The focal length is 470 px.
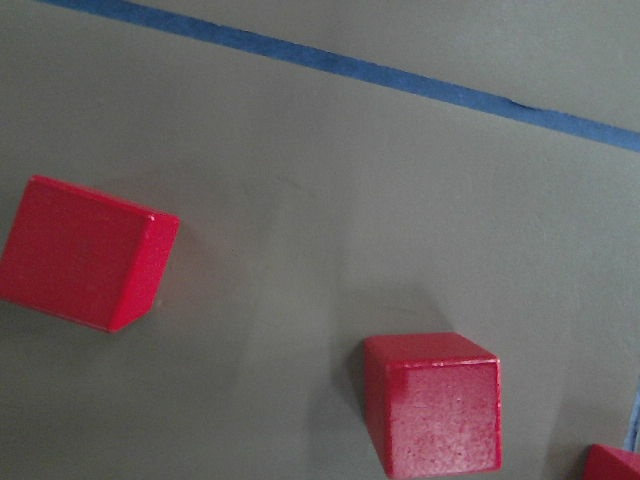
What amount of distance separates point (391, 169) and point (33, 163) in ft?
0.577

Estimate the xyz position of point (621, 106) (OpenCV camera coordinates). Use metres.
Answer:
(0.163, -0.074, 0.251)

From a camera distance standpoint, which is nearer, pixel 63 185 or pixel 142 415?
pixel 63 185

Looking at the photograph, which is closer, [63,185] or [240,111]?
[63,185]

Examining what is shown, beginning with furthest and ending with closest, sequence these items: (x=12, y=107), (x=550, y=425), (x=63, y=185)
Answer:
(x=550, y=425), (x=12, y=107), (x=63, y=185)

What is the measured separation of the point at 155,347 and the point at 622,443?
256mm

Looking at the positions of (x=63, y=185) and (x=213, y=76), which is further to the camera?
(x=213, y=76)

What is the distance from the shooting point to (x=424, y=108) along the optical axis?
0.791ft

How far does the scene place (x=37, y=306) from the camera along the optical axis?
0.175 m

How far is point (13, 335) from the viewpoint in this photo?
225 mm

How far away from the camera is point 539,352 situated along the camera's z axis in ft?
0.817

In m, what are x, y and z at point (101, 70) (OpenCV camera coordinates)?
(-0.107, -0.084, 0.226)

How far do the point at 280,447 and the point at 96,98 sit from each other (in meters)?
0.196

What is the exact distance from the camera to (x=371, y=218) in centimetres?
24.0

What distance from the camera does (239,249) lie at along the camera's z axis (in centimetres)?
23.4

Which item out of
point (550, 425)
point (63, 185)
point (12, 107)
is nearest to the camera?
point (63, 185)

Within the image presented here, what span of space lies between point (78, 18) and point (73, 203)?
10.9cm

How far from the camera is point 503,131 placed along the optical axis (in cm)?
24.5

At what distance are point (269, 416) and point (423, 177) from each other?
0.479 ft

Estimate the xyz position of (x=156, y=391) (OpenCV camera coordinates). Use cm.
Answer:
(-8.2, 7.4, 23.2)

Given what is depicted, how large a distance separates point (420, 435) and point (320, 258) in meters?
0.095

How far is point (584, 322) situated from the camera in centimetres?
25.1

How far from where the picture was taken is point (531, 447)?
9.82 inches
